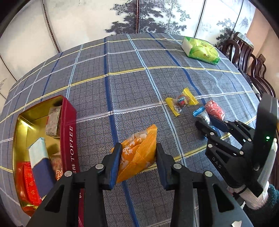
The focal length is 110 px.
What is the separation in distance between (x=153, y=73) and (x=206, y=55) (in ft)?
0.737

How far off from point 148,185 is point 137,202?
0.108 ft

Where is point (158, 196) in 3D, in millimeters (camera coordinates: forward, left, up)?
(135, -31, -122)

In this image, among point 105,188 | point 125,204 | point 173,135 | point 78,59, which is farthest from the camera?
point 78,59

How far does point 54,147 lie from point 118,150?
0.165 m

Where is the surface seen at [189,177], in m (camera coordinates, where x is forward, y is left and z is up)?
(0.060, -0.036, -0.041)

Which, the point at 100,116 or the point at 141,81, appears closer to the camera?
the point at 100,116

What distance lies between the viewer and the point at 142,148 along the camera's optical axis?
0.328ft

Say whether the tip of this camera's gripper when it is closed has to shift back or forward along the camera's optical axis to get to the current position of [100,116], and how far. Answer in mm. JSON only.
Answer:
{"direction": "forward", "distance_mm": 62}

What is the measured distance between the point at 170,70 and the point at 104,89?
17.2 cm

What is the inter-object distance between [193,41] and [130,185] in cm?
43.4

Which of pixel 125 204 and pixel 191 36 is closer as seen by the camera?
pixel 125 204

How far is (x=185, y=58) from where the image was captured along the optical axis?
0.291 metres

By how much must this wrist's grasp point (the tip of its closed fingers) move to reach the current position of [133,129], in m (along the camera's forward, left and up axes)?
(0.053, 0.008, 0.016)

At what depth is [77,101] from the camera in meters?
0.205

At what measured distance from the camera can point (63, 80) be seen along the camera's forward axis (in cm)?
23.8

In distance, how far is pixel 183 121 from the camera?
19.3 cm

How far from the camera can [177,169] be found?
70mm

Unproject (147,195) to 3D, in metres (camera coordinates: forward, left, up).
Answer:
(0.136, -0.012, -0.119)

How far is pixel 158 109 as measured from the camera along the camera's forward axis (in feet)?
0.663

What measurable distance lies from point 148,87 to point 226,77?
31.8cm

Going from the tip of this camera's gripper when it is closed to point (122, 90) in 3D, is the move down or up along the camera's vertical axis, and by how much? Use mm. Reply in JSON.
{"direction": "up", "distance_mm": 94}

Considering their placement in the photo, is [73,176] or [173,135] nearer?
[73,176]

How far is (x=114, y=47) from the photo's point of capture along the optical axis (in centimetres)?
30.6

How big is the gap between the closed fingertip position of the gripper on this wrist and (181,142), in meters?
0.087

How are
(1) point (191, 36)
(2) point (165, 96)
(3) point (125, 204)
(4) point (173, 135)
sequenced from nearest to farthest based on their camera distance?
1. (3) point (125, 204)
2. (4) point (173, 135)
3. (2) point (165, 96)
4. (1) point (191, 36)

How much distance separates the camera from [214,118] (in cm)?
17.1
